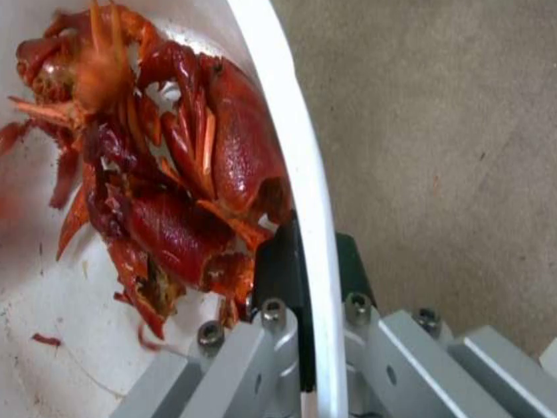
What's the depth to the spot at (x=356, y=149)?
729 mm.
What's the depth to the spot at (x=390, y=96)?
691 mm.
What's the depth to the spot at (x=401, y=276)?
726 mm.
What's the depth to the spot at (x=441, y=156)?
666 mm.
